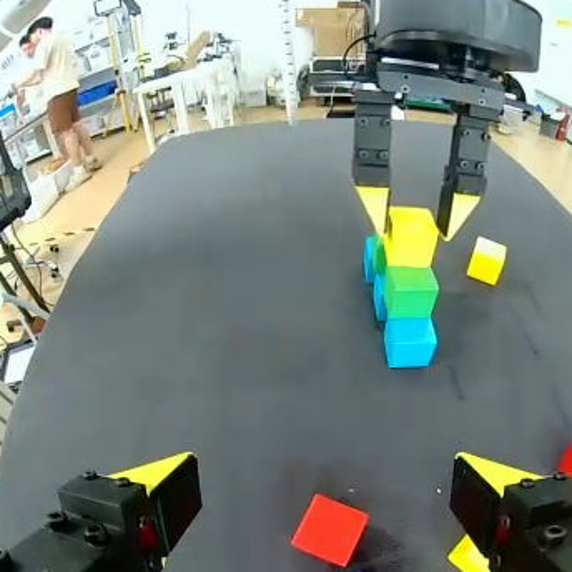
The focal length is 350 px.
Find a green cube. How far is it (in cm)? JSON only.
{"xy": [411, 285], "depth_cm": 22.5}
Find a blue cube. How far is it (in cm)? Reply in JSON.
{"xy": [411, 340], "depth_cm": 23.5}
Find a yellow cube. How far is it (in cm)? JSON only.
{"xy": [488, 256], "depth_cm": 29.9}
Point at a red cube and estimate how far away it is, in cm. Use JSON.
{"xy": [330, 531], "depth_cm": 15.7}
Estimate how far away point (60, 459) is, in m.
0.193
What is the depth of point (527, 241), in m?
0.368
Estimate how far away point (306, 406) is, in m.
0.235
